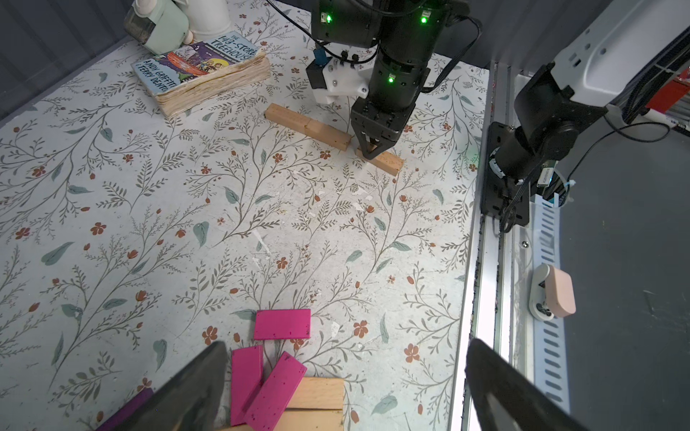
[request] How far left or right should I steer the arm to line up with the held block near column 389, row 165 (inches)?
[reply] Right: 2.8 in.
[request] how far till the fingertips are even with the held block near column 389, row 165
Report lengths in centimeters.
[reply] 31.0 cm.
